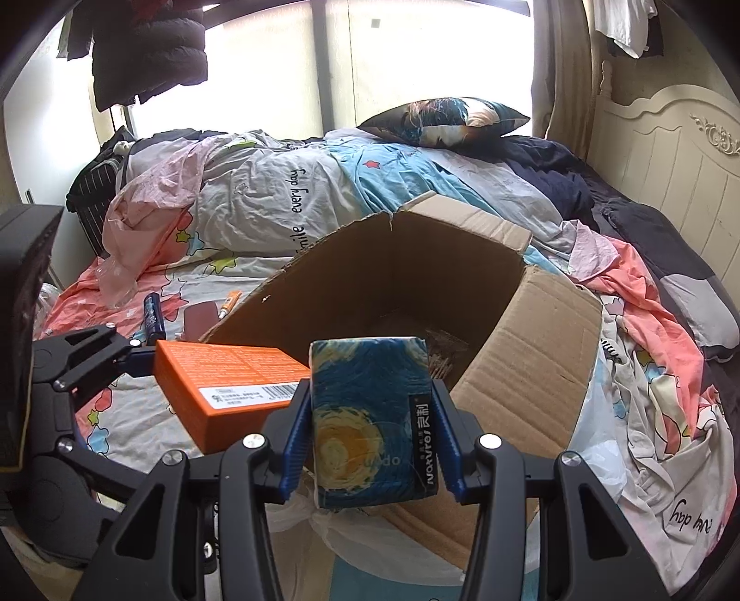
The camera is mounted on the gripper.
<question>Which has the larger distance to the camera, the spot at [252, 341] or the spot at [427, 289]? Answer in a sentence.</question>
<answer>Comparing the spot at [427, 289] and the spot at [252, 341], the more distant object is the spot at [427, 289].</answer>
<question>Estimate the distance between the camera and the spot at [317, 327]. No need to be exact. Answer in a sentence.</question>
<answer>Measured from the camera, the spot at [317, 327] is 29 cm away.</answer>
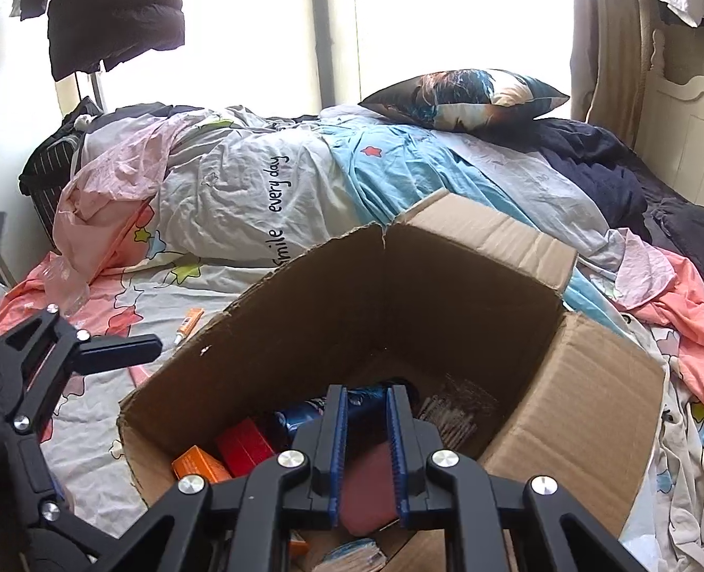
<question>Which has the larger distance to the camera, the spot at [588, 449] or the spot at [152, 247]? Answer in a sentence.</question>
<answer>Comparing the spot at [152, 247] and the spot at [588, 449], the more distant object is the spot at [152, 247].</answer>
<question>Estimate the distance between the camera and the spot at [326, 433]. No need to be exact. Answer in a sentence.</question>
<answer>Measured from the camera, the spot at [326, 433] is 9 cm away.</answer>
